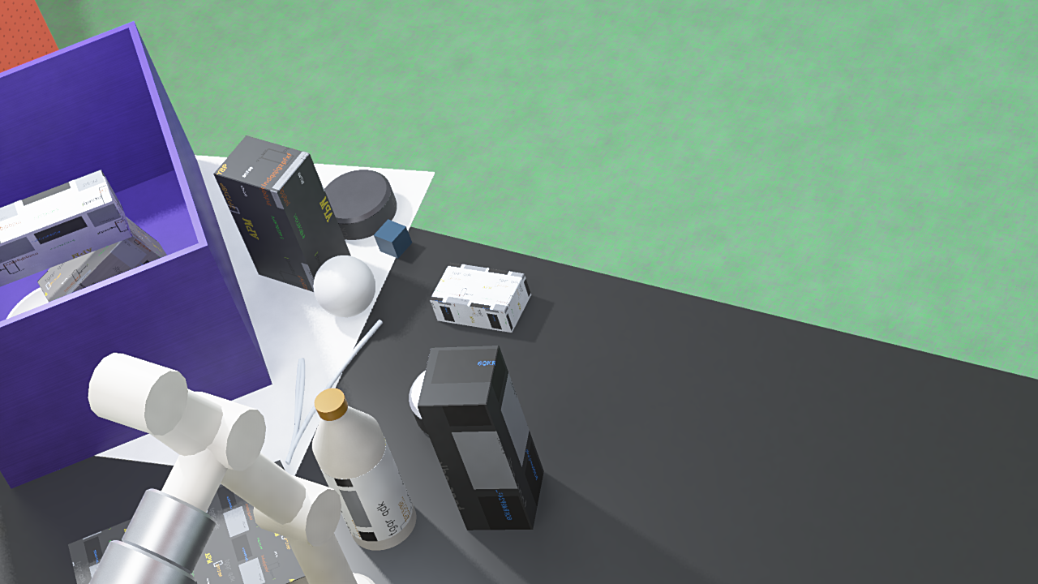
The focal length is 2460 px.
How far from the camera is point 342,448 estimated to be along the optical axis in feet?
7.731

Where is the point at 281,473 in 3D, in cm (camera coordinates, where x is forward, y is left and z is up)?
(221.2, 21.3, -16.3)

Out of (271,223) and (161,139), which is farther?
(161,139)

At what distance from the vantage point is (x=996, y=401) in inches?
94.74

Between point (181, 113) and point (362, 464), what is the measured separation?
2.080 meters

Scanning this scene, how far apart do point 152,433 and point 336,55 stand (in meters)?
2.400

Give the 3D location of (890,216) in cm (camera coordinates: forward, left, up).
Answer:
(377.9, -57.1, 11.7)

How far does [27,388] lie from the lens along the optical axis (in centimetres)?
254.5

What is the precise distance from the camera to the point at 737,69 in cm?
408.5

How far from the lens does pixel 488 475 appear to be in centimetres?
237.5

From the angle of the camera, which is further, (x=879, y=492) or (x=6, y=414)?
(x=6, y=414)

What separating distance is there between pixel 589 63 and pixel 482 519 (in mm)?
1860

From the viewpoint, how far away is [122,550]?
2062 millimetres

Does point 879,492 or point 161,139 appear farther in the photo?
point 161,139

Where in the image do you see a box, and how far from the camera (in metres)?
[280, 211], 2.633 metres

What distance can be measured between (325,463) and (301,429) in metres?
0.221

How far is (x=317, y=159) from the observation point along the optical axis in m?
4.175

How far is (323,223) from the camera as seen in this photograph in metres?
2.693
